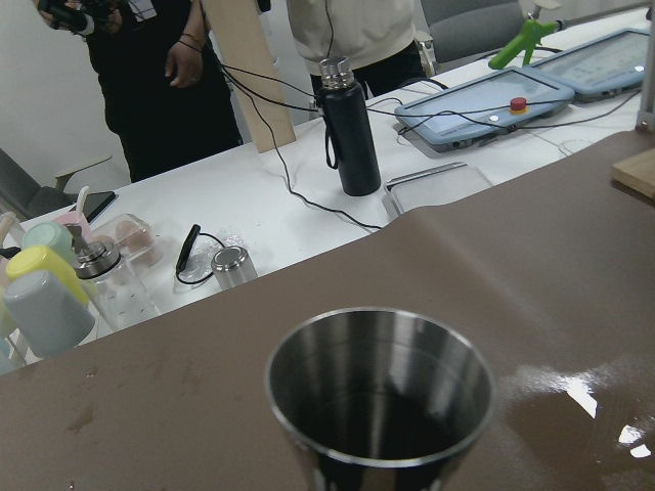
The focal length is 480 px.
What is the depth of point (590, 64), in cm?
99.2
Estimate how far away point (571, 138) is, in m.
0.82
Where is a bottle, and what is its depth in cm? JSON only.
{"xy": [342, 104], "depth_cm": 74.6}
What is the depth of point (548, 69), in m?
1.03
